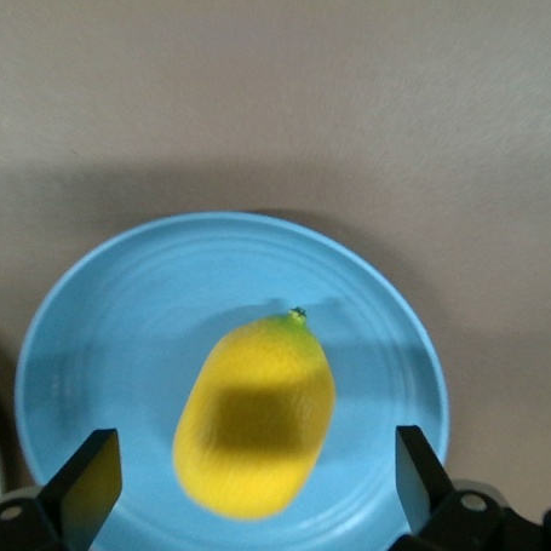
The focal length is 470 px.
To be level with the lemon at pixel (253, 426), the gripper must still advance 0.012 m.
